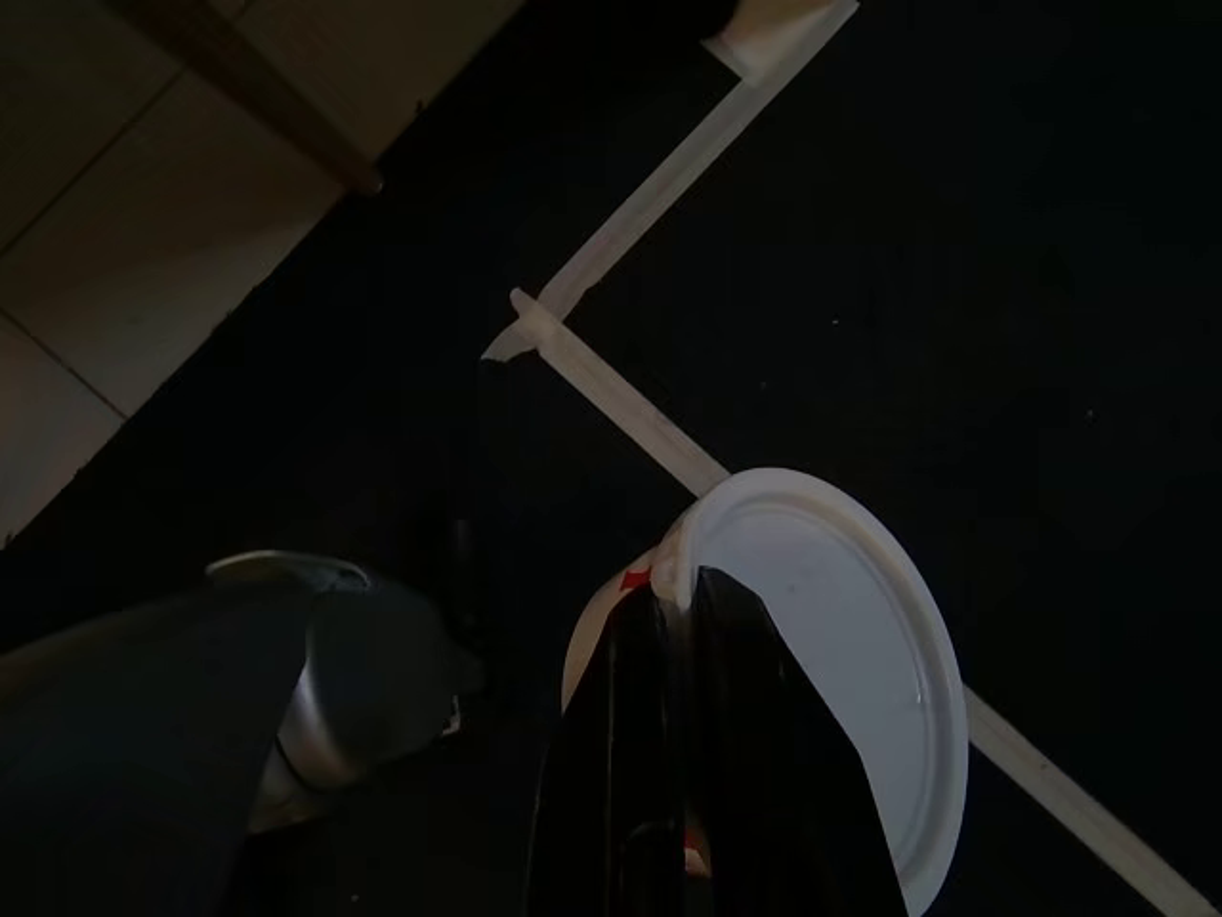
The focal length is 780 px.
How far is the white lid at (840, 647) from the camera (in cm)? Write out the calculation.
Real size: about 6.6 cm
Edges: (716, 490), (963, 804)
Size in the image = sqrt((963 - 716)^2 + (804 - 490)^2) = 400 px
Depth = focal length * real size / size in the image = 780 * 6.6 / 400 = 12.9 cm
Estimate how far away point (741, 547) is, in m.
0.126
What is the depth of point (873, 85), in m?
0.695
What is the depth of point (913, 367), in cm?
67.7
